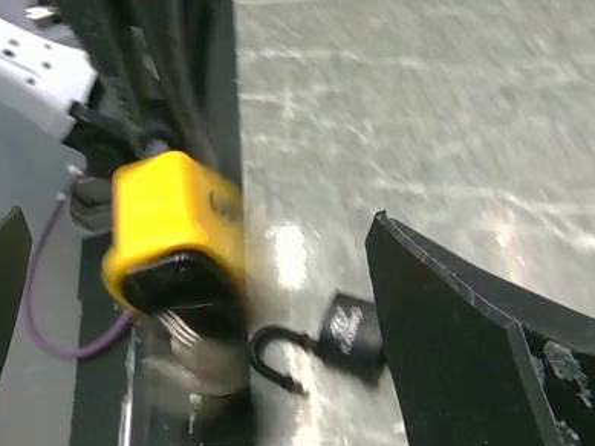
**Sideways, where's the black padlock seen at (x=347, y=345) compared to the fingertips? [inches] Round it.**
My estimate is 4 in right.

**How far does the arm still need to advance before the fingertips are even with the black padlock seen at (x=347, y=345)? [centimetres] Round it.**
The black padlock seen at (x=347, y=345): 9 cm.

